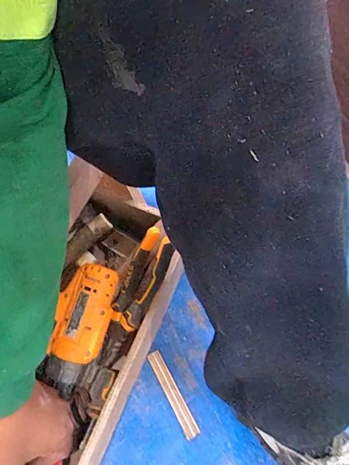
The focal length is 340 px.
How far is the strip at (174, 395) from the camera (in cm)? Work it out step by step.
Opposite edges: (151, 352), (194, 437)
Physical span ≈ 13.0 cm
Span in the image = √((194 - 151)² + (437 - 352)²) = 95 px
Depth = focal length · physical span / span in the image = 340 · 13.0 / 95 = 46.5 cm
